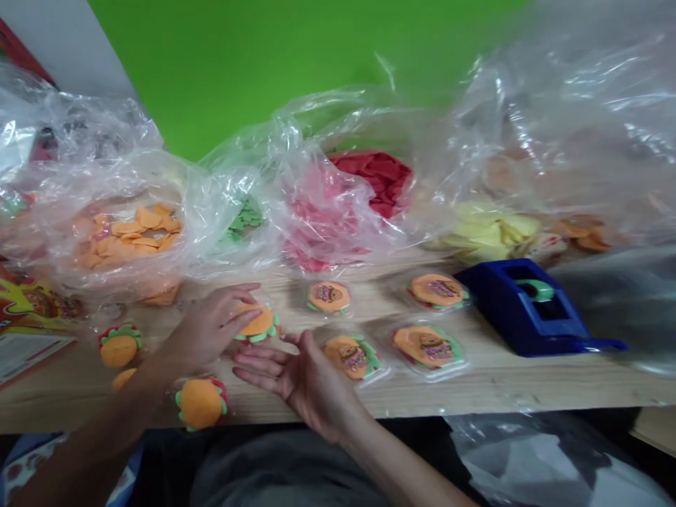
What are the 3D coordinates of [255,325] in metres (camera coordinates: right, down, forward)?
(-0.093, 0.117, 0.255)

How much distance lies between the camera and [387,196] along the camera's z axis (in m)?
0.500

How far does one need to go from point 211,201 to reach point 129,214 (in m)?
0.366

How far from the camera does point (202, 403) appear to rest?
0.758 ft

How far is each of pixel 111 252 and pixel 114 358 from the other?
0.294 meters

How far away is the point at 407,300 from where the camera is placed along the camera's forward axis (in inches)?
16.85

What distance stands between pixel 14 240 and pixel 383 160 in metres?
0.787

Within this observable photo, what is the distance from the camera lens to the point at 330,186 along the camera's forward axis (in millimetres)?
326

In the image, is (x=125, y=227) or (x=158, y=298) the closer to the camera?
(x=158, y=298)

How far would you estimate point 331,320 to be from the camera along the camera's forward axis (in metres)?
0.382

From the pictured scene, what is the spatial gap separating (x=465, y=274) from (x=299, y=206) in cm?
29.1

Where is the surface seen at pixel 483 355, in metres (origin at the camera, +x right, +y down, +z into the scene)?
(0.174, 0.180, 0.409)

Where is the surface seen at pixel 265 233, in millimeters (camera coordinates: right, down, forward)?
(-110, -45, 352)

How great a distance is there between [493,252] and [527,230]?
0.060 m

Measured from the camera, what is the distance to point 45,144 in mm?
354

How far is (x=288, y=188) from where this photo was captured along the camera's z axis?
34.8cm

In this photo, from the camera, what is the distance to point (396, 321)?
1.322 ft

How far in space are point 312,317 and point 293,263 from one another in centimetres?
12.1

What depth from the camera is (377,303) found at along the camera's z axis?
414mm
